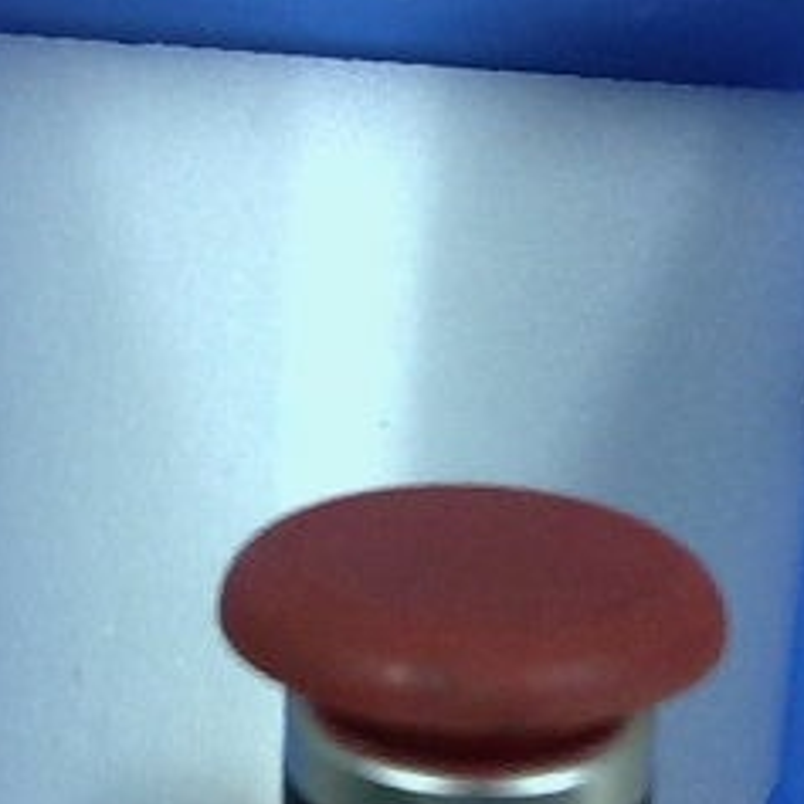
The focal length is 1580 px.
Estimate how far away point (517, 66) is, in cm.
29.1
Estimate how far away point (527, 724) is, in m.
0.117
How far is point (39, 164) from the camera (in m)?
0.289
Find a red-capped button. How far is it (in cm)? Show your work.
Location: (480, 632)
Edge pixels: (225, 629), (724, 629)
Span in the image = 724 - 225 = 499 px
True span ~ 4.0 cm
Distance from the camera = focal length * true span / span in the image = 1580 * 4.0 / 499 = 12.7 cm
